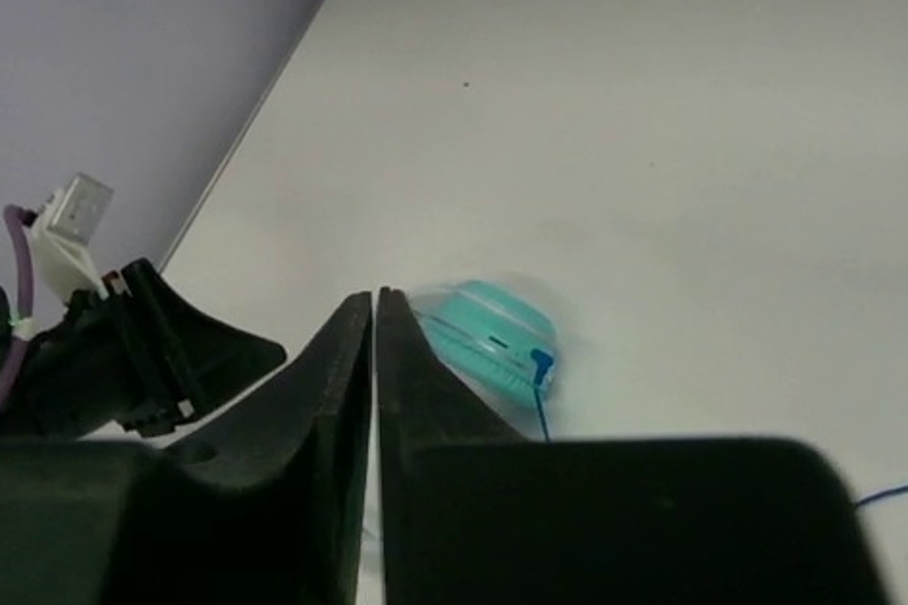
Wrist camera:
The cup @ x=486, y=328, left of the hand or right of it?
right
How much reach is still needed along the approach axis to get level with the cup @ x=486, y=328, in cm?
about 14 centimeters
